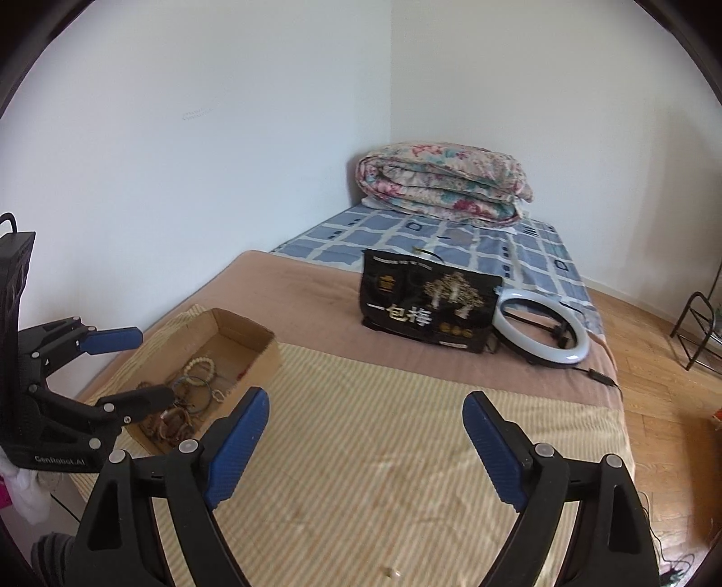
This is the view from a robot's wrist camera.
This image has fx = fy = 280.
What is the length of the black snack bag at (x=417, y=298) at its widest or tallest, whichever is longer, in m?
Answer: Roughly 0.228 metres at its longest.
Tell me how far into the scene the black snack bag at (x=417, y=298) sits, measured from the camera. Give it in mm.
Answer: Approximately 456 millimetres.
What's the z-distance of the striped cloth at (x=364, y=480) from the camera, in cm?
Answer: Depth: 28.7 centimetres.
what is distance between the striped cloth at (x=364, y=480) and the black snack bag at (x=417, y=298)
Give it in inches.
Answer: About 11.5 inches.
